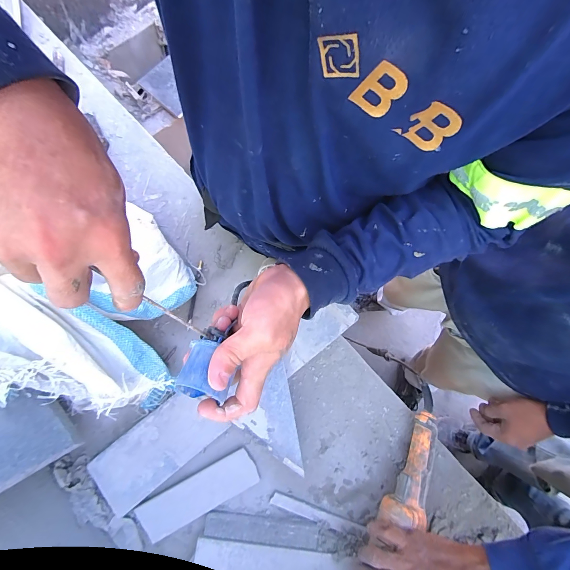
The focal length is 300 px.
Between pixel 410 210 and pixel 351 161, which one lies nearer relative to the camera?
pixel 351 161

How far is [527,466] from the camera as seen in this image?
79.8 centimetres

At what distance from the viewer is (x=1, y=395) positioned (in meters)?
0.318

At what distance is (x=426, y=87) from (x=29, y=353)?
0.495m

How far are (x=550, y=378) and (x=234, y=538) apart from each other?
19.71 inches

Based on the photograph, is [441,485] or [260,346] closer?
[260,346]

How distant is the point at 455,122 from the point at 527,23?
0.167 feet

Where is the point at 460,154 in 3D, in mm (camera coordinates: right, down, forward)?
(119, -89, 206)

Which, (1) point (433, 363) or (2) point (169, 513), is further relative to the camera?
(1) point (433, 363)

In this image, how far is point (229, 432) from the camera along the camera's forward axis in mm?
479

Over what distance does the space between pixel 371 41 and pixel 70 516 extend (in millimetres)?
631

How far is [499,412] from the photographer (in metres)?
0.486

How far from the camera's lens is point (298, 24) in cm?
17.6

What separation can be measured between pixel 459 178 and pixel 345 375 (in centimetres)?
34.5

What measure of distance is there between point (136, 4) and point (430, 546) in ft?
5.637

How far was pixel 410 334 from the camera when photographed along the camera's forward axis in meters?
1.243

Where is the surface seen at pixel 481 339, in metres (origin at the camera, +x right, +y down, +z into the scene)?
(0.301, 0.084, 0.465)

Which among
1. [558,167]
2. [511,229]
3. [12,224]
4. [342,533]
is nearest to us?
[12,224]

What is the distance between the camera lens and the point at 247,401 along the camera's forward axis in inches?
9.94

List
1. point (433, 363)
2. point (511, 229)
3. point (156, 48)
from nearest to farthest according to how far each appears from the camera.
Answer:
point (511, 229) → point (433, 363) → point (156, 48)

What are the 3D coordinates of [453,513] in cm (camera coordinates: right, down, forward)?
(25.8, 35.1, 46.6)

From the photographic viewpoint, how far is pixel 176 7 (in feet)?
0.644

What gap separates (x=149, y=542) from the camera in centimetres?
44.6
